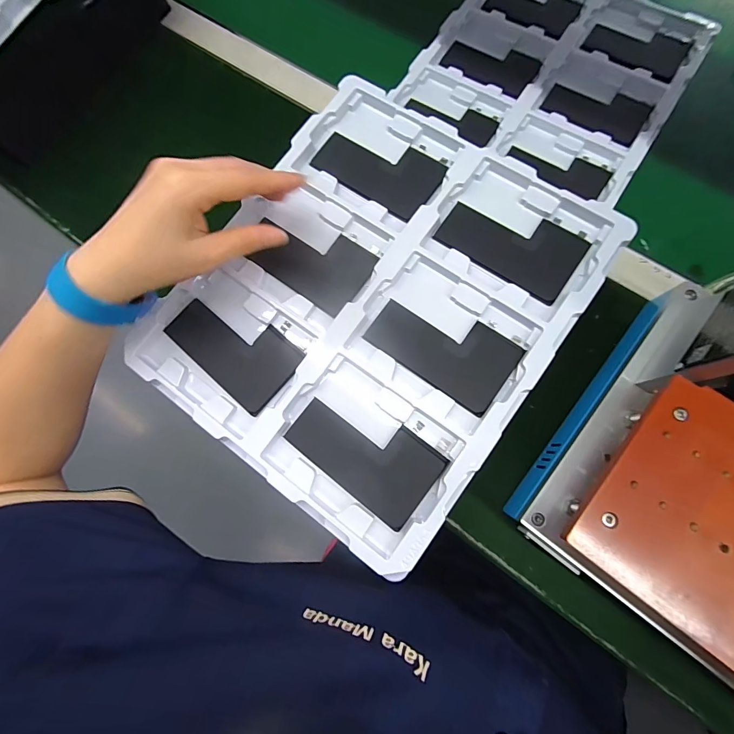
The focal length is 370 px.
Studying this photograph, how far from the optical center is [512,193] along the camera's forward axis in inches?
11.84

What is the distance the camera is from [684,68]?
0.41 metres

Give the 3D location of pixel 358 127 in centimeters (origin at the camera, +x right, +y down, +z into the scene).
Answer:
(-0.8, -21.5, 32.8)

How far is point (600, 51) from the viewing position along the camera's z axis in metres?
0.43

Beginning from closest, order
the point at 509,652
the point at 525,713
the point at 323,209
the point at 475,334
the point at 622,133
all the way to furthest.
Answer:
1. the point at 525,713
2. the point at 509,652
3. the point at 475,334
4. the point at 323,209
5. the point at 622,133

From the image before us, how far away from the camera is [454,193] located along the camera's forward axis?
0.30 m

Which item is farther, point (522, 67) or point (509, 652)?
point (522, 67)

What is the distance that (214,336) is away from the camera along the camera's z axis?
0.987 feet

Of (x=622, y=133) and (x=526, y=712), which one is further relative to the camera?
(x=622, y=133)

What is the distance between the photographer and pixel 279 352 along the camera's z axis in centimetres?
29.0

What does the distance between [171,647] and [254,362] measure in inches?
7.11

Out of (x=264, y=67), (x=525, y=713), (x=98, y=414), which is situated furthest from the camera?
(x=98, y=414)

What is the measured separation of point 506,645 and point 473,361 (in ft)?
0.60

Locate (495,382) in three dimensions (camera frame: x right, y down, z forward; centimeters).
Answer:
(9.5, 1.1, 27.1)

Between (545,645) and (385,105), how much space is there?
1.777ft

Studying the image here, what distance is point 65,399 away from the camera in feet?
0.91

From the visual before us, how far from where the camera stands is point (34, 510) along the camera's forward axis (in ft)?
0.82

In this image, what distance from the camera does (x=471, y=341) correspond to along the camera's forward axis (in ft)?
0.92

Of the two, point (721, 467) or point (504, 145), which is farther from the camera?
point (504, 145)

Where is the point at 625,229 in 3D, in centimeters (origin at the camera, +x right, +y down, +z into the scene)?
(19.6, -10.4, 27.7)

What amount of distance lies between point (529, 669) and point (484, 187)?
1.111ft

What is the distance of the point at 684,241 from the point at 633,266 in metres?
0.07

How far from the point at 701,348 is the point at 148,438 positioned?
779mm
